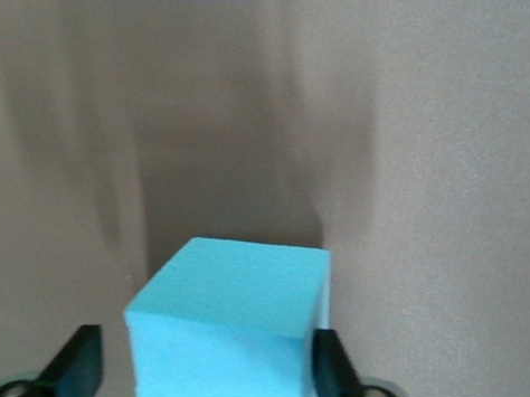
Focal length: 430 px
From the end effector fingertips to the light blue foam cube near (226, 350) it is 0.036 meters.
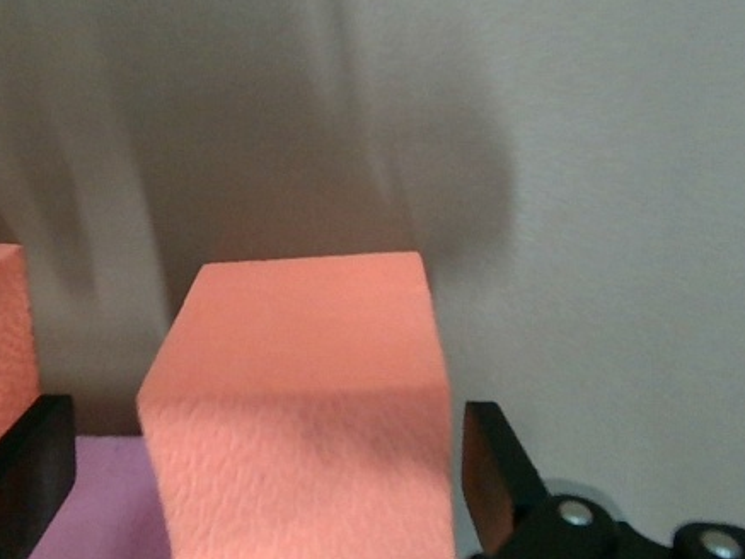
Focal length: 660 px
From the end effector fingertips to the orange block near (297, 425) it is 0.049 meters.
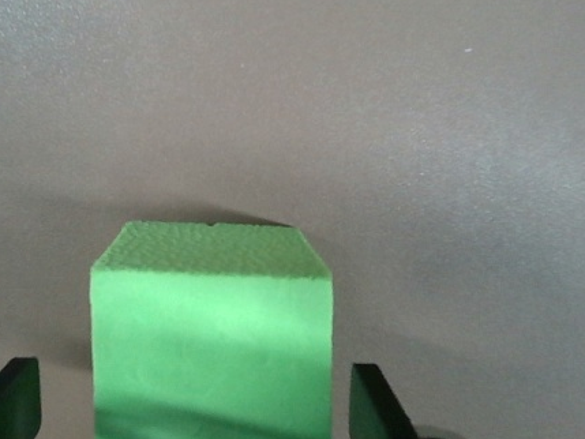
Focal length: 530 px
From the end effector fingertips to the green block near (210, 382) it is 0.036 meters.
